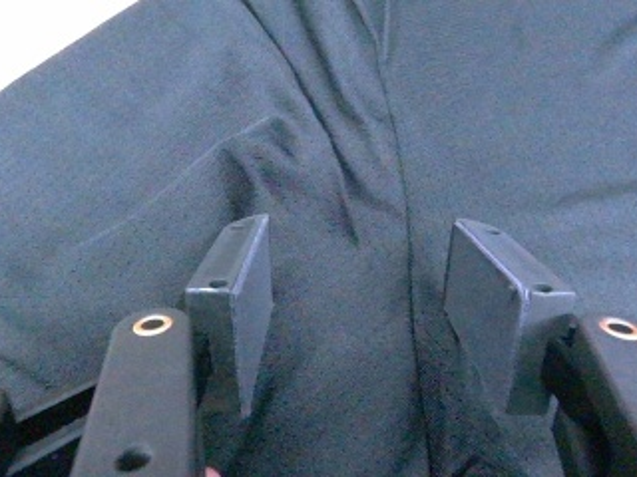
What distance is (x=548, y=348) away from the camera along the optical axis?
74 millimetres

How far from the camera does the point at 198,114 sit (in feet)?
0.526

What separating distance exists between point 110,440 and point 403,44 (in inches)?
6.94

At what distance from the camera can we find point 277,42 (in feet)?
0.582

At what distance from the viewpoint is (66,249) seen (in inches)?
4.95

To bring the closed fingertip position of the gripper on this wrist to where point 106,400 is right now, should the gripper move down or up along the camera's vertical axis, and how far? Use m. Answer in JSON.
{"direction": "down", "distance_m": 0.019}

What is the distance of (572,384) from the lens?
68mm

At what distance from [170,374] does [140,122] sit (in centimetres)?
12.3

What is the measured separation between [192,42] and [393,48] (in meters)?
0.082

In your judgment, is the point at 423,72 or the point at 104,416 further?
the point at 423,72

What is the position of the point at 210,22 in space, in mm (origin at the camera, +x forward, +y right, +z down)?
(176, -44, -88)

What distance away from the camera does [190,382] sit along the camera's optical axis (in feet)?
0.191

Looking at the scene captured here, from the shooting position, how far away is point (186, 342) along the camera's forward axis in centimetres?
6.6

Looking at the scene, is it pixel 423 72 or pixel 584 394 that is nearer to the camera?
pixel 584 394

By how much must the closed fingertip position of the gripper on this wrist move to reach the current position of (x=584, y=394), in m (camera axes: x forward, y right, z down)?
(-0.047, 0.030, 0.022)

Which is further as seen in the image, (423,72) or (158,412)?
(423,72)

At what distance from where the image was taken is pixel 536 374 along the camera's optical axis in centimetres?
7.6

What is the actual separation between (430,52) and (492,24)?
0.030m

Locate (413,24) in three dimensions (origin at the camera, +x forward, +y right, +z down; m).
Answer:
(0.180, 0.040, -0.090)

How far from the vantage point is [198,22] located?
0.574ft

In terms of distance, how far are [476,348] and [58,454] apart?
0.249 feet

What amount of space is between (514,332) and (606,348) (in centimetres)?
1.5

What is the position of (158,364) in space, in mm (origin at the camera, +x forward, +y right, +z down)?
(61, -23, 18)

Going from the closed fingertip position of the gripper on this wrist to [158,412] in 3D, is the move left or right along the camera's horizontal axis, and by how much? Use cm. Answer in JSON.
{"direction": "left", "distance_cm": 3.0}

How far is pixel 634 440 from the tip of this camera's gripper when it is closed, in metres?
0.070
